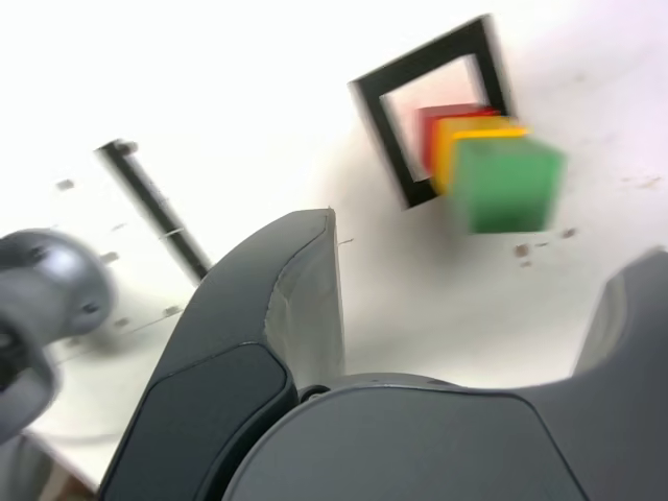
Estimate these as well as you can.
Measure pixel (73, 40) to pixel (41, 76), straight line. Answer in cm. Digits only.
3.7

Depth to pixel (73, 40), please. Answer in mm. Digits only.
270

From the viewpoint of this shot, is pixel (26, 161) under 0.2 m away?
no

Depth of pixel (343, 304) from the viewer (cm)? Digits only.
36.7

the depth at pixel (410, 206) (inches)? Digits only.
12.8

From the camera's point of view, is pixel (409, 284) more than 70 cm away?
no

